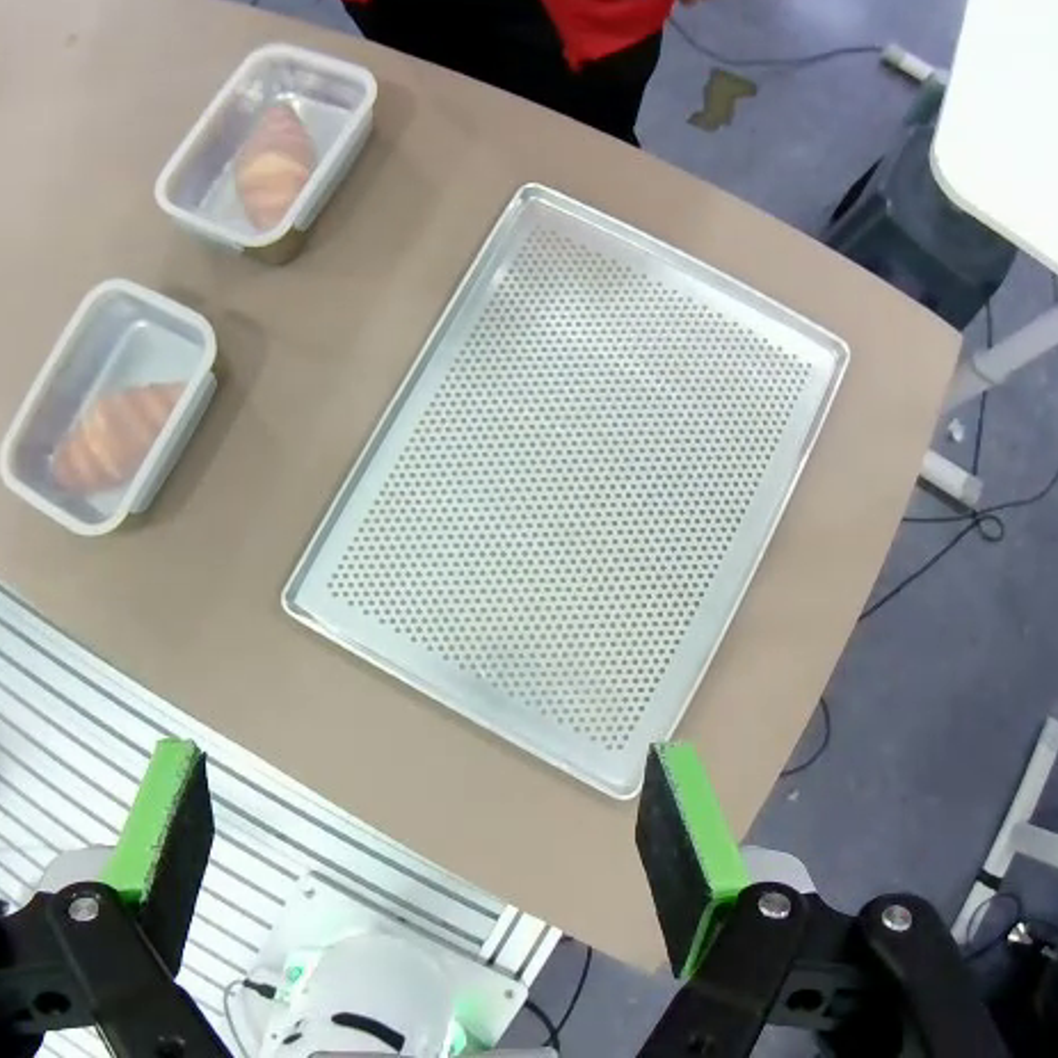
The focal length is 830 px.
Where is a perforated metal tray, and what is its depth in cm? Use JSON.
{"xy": [576, 476], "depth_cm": 62.7}
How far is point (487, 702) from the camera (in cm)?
60.8
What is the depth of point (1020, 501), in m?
1.43
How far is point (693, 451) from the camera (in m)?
0.62
